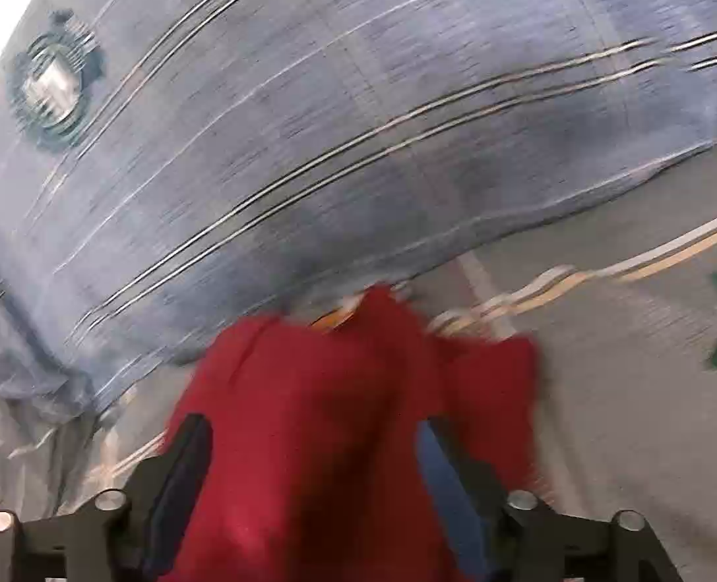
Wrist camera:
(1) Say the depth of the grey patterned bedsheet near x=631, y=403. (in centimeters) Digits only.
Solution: 13.9
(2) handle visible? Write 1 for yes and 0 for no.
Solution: 0
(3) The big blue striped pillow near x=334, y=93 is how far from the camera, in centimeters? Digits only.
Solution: 24.5
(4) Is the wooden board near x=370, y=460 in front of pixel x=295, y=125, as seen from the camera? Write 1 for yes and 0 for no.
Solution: not in view
